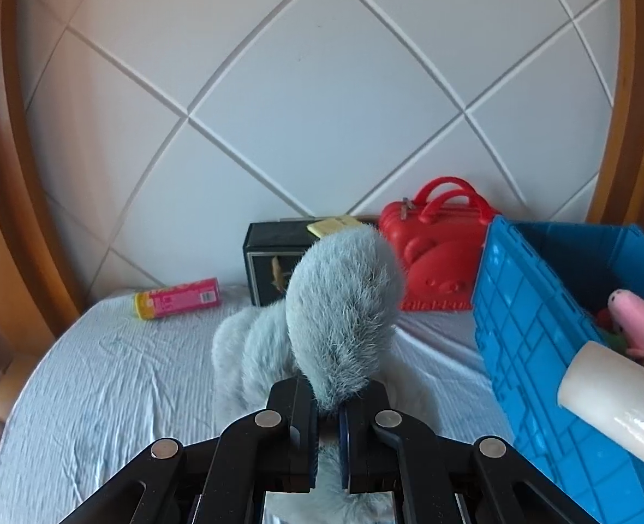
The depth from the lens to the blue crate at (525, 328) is 41 cm.
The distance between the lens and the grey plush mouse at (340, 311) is 9 cm.
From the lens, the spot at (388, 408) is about 9 cm away.
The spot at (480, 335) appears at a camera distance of 57 cm.
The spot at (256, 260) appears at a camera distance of 70 cm.
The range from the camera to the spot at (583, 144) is 69 cm.
